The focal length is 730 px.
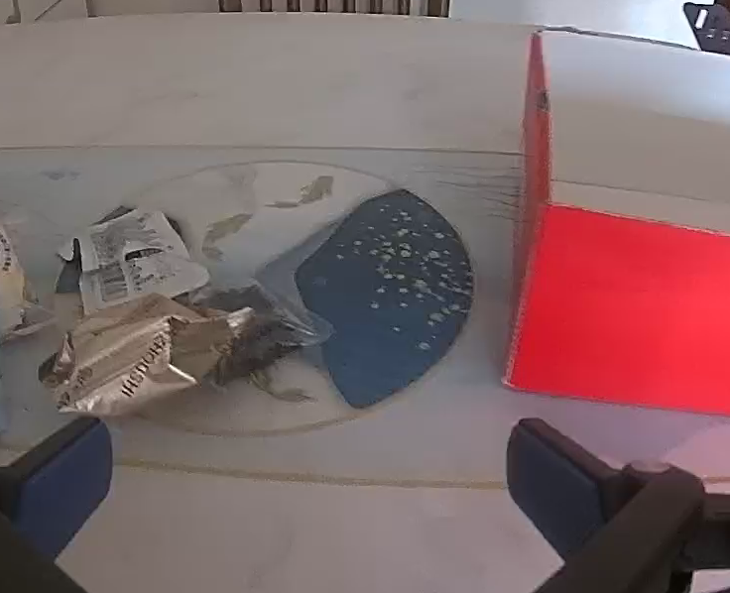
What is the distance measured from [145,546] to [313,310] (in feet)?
0.543

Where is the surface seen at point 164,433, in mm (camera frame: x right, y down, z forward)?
(-94, 66, 336)

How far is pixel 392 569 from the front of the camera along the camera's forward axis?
11.26 inches

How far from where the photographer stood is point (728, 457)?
32.5cm

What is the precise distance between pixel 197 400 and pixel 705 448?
251 mm

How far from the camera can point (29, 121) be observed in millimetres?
587

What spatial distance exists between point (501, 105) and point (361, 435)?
367 millimetres

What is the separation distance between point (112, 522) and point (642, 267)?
253 millimetres

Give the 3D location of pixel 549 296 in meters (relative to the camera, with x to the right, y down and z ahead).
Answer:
(0.083, 0.000, 0.326)

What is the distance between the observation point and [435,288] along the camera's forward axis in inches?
16.61

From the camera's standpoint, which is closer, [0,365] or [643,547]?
[643,547]

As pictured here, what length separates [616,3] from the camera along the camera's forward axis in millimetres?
1361

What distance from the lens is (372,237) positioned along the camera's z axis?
18.13 inches

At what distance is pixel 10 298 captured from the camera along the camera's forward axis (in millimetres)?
360

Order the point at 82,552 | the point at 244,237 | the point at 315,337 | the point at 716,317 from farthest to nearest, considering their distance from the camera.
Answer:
the point at 244,237
the point at 315,337
the point at 716,317
the point at 82,552

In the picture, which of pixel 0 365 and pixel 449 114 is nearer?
pixel 0 365

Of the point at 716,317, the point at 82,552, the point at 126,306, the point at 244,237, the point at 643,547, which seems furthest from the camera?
the point at 244,237

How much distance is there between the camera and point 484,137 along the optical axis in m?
0.561

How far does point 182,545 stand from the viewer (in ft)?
0.952

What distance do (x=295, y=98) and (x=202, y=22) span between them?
235 millimetres

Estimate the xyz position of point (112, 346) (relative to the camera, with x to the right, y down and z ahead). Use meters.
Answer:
(-0.110, 0.023, 0.310)

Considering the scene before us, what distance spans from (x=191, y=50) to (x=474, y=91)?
0.940ft

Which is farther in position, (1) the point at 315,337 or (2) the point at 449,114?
(2) the point at 449,114
